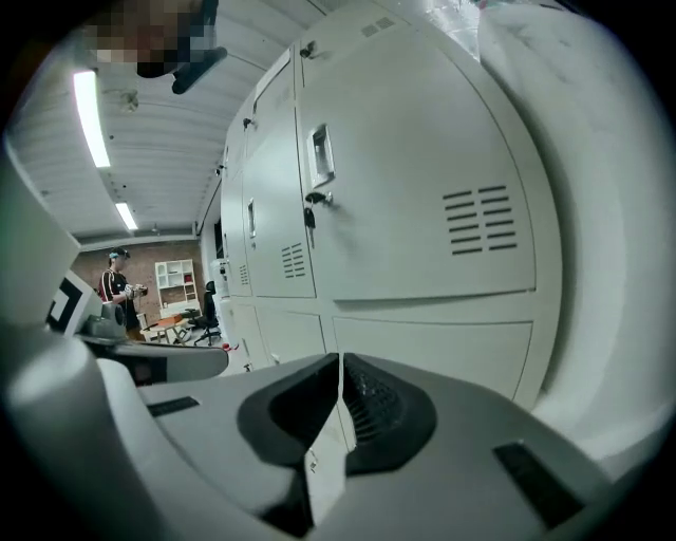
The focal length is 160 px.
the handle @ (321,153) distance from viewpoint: 212 millimetres.
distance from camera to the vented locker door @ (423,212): 148 millimetres.
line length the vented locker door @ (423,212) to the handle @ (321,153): 179 millimetres.
